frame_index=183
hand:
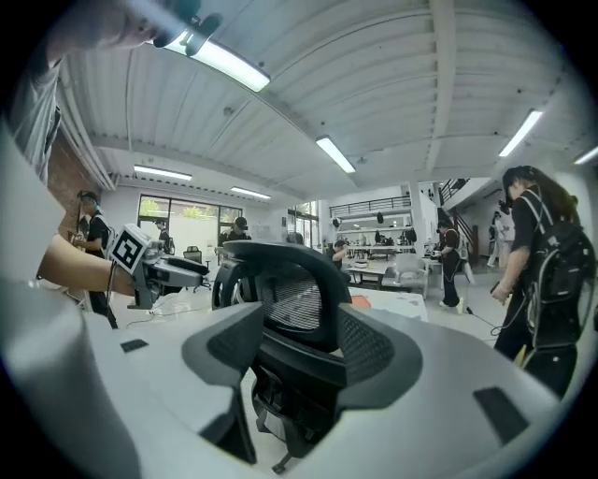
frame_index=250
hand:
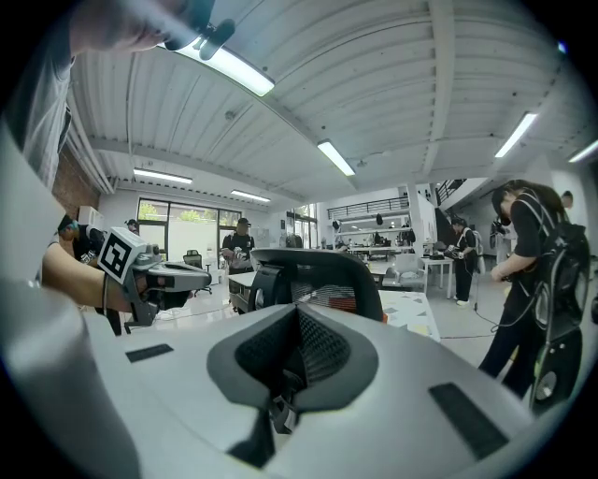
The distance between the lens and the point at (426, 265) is 2.2 meters.
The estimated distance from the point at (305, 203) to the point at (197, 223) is 3.7 meters.
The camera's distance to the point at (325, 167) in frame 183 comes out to 3.1 meters.
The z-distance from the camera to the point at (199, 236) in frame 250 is 4.1 meters.
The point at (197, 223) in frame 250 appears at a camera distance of 4.1 meters.
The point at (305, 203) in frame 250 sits 4.8 meters from the camera.
